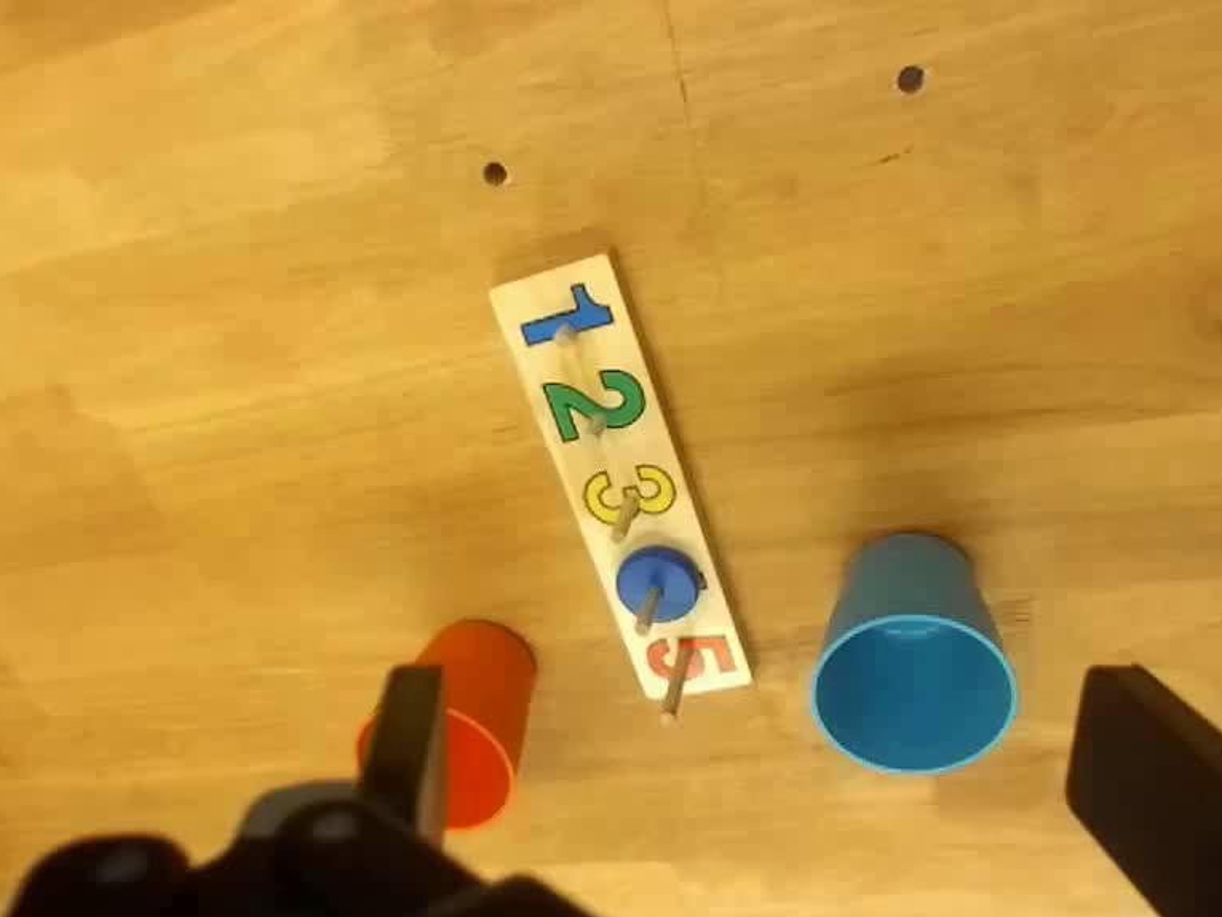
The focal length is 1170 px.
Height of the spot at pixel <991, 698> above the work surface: 6.3 cm.
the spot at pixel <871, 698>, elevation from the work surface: 4.8 cm.
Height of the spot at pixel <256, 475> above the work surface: 0.0 cm.
